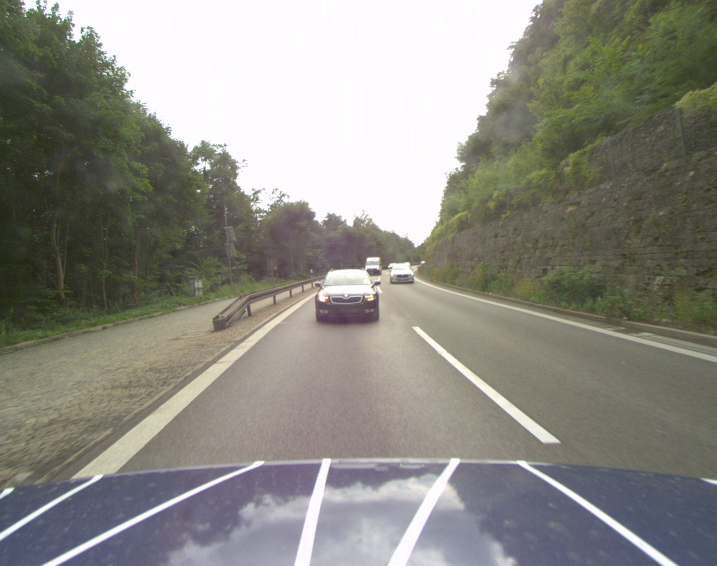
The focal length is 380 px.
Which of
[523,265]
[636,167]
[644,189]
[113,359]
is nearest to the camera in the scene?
[113,359]

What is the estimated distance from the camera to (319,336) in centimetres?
914

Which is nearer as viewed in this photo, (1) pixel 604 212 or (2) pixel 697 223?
(2) pixel 697 223

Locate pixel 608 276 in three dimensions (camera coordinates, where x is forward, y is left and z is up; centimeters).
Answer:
(1137, -694, 20)

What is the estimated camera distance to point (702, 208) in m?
8.91

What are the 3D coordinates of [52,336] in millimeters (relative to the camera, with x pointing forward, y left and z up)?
(12217, 10540, -1832)

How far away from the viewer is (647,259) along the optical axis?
33.1 feet

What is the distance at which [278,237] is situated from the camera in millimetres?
58286

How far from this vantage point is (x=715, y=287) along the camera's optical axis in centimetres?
824

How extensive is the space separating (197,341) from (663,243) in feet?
37.7

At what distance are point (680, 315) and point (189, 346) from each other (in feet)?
33.5

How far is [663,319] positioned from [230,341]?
941 centimetres

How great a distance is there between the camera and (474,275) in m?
23.7

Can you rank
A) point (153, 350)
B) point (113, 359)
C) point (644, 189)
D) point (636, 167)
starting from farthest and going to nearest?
point (636, 167)
point (644, 189)
point (153, 350)
point (113, 359)

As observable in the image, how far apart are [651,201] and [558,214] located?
448cm

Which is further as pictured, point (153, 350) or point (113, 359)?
point (153, 350)

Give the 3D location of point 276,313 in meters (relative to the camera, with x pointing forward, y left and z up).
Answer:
(13.44, 3.02, -1.09)

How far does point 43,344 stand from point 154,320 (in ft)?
17.4

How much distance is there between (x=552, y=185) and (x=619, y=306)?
28.6 ft

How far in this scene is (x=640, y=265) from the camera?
1028 cm

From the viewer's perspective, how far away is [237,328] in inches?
420

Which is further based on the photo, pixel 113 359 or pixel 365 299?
pixel 365 299

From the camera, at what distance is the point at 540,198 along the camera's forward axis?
17.7 meters
